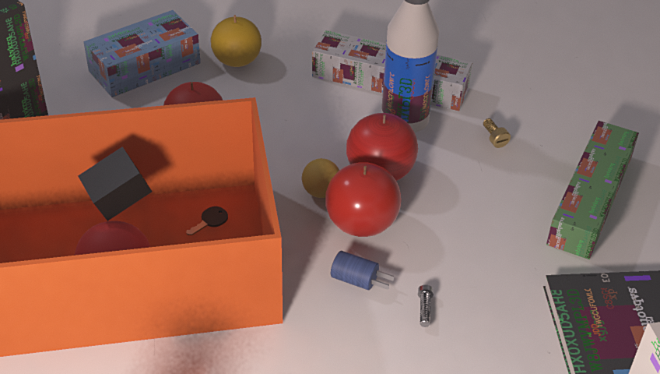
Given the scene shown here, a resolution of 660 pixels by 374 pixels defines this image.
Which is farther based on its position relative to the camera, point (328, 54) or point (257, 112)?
point (328, 54)

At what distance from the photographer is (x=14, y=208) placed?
1078 mm

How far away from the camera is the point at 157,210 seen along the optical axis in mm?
1080

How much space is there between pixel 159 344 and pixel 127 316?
46 millimetres

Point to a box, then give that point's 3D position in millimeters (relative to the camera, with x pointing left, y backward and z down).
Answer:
(592, 190), at (-277, -1066, 4)

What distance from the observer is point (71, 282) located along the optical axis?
0.889m

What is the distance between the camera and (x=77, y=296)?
902mm

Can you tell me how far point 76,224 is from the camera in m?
1.063

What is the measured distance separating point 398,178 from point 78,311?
14.77 inches

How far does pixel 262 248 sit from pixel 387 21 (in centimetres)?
54.6

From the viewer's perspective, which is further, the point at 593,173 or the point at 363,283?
the point at 593,173

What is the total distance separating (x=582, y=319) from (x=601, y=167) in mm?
201

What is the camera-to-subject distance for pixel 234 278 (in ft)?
3.022

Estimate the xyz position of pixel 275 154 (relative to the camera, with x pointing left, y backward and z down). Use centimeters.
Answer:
(6.2, -115.4, -3.7)

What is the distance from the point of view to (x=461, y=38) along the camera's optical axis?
132.7cm

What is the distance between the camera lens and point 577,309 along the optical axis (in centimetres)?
97.5

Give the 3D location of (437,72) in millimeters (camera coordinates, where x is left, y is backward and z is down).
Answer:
(-128, -1207, -136)

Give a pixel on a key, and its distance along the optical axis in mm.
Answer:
[210,219], 1068 mm

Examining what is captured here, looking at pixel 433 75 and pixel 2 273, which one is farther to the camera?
pixel 433 75
